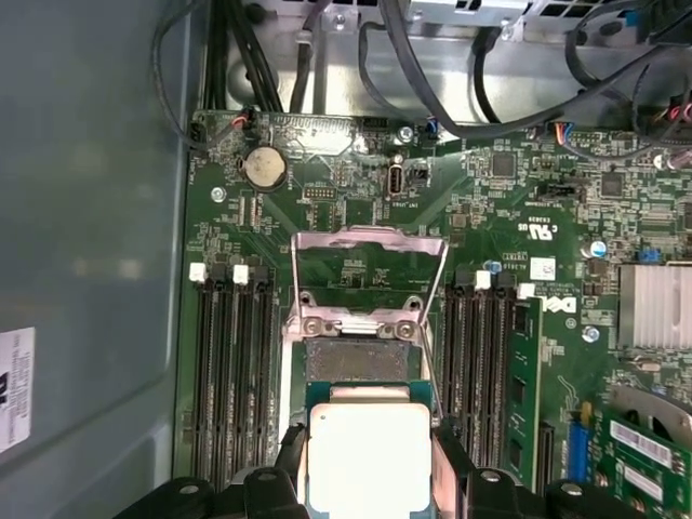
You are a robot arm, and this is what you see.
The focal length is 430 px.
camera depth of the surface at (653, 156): 22 cm
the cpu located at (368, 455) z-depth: 15 cm
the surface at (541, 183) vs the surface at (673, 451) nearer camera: the surface at (673, 451)
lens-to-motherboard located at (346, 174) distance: 22 cm
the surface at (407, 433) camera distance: 15 cm
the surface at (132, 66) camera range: 16 cm
